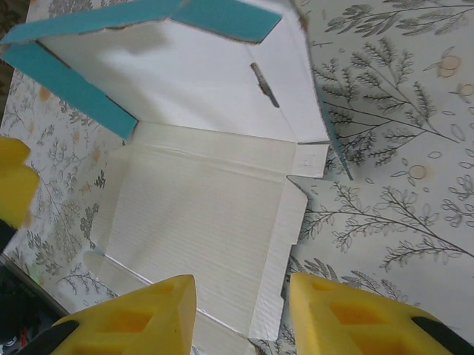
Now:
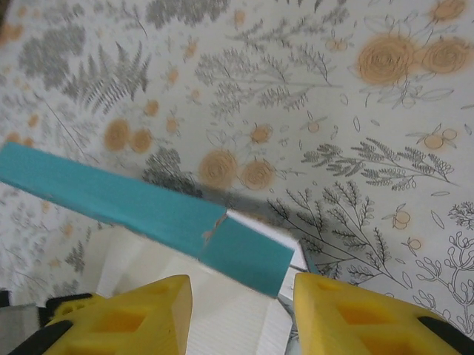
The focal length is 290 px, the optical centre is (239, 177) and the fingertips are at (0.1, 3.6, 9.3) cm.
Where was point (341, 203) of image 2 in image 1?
[373, 65]
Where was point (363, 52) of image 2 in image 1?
out of view
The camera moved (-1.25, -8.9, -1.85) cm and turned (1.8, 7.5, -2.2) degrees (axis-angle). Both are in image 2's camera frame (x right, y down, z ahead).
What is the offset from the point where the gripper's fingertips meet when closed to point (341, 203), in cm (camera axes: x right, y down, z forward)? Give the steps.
In image 1: (373, 65)
Lens distortion: small
With the camera's turn undone = (373, 65) rotated by (-1.8, -7.5, 2.2) degrees = (332, 85)
Disparity in y = 85 - 203 = -118 px
Pixels from centre = 85 - 177 = -92 px
Depth = (focal length * move down - pixels from centre * move ahead) / disparity = (290 * (-8.9) - (-92) * (-1.85)) / (-118) = (-2581 - 170.2) / (-118) = -2751.2 / (-118) = 23.3 cm
Right of the camera = (x - centre x) * depth / focal length = (341 - 239) * 23.3 / 290 = 8.2 cm
Down from the camera = (y - centre y) * depth / focal length = (203 - 177) * 23.3 / 290 = 2.1 cm
From the fingertips = (right, down, depth) - fingertips = (8.2, 2.1, 23.3) - (0.1, 3.6, 9.3) = (8.1, -1.5, 14.0) cm
Between the fingers? no
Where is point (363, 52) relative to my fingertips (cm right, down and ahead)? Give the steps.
In image 1: out of view, so can't triangulate
Depth ~ 24.3 cm
Right of the camera ~ 10.5 cm
Down from the camera ~ -10.6 cm
From the fingertips = (right, down, depth) - fingertips = (10.5, -10.6, 24.3) - (0.1, 3.6, 9.3) = (10.4, -14.2, 15.0) cm
Between the fingers? no
